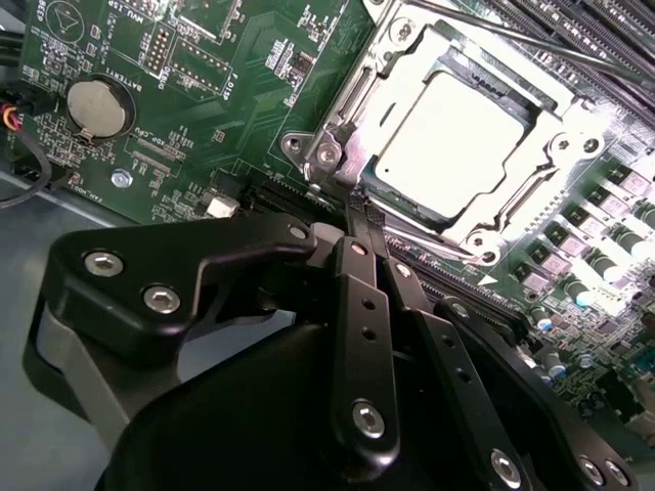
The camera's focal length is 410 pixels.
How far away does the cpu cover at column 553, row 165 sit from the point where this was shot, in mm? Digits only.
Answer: 147
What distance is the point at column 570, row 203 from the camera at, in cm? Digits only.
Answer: 16.0
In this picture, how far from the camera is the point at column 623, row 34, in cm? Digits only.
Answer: 12.8
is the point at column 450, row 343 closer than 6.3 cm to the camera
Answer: Nope.
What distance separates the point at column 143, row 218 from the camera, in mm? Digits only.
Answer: 169
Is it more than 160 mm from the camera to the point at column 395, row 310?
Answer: Nope.
